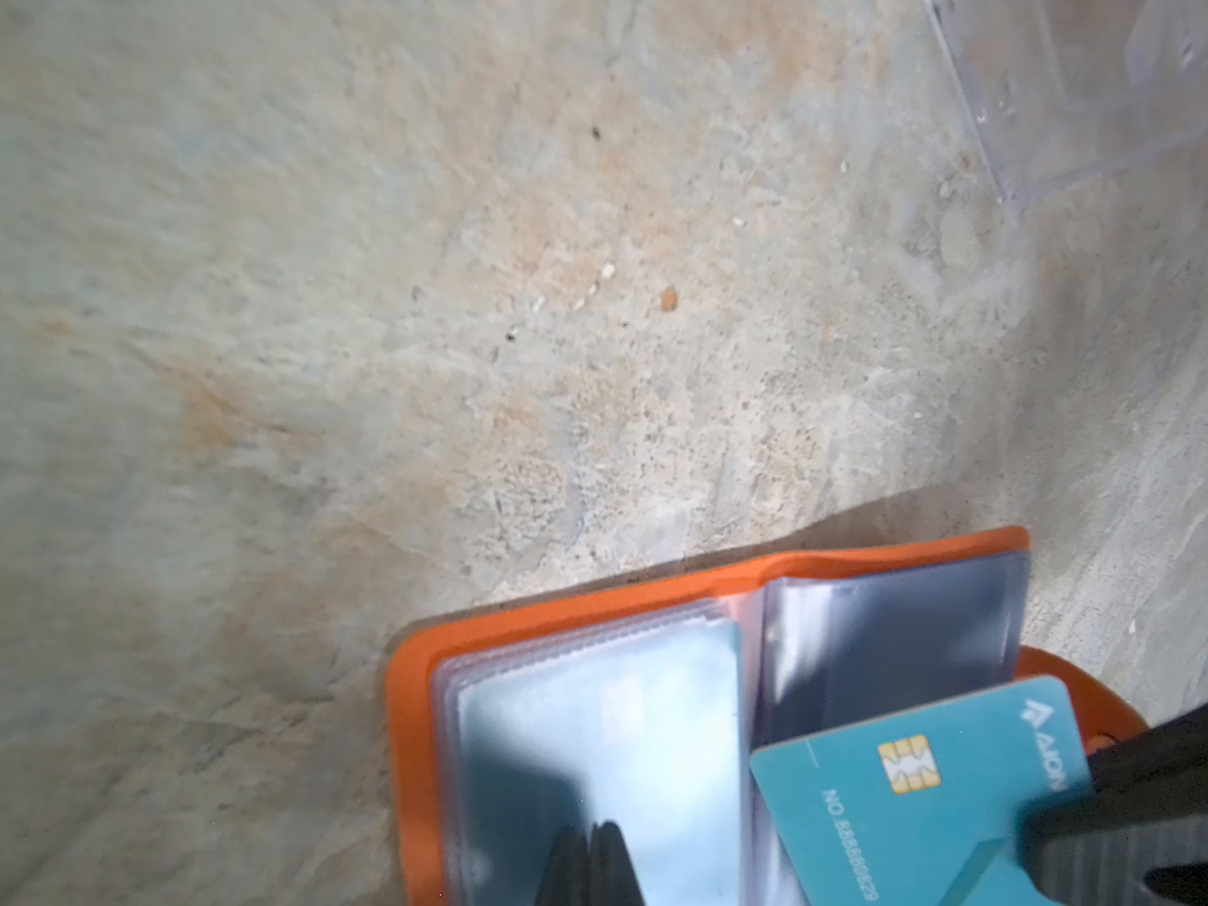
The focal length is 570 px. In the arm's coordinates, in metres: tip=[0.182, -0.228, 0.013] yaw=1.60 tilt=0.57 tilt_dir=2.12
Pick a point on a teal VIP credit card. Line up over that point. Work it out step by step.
Teal VIP credit card: pixel (921, 835)
Spot straight below the gripper: (552, 819)
Gap right in the image ~ 0.063 m
Gap up in the image ~ -0.007 m
Image right, in the arm's axes = (cos(yaw), sin(yaw)) = (cos(1.60), sin(1.60)) = (-0.029, 1.000)
Image up, in the arm's axes = (-sin(yaw), cos(yaw)) = (-1.000, -0.029)
Move = gap right * image right + gap up * image up = 0.063 * (-0.029, 1.000) + (-0.007) * (-1.000, -0.029) = (0.005, 0.063) m
Goal = tip + move = (0.182, -0.228) + (0.005, 0.063) = (0.187, -0.165) m
Length of the move = sqrt(0.005**2 + 0.063**2) = 0.063 m
Lined up before the move (within 0.02 m)? 0.063 >= 0.02, so no
